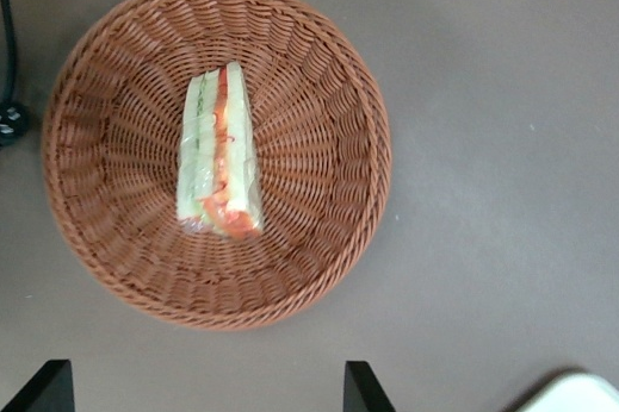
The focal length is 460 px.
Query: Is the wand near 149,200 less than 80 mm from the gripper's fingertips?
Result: I can't spot any wand.
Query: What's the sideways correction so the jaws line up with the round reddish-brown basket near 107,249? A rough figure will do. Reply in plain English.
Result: 114 mm to the left to line up with the round reddish-brown basket near 107,249.
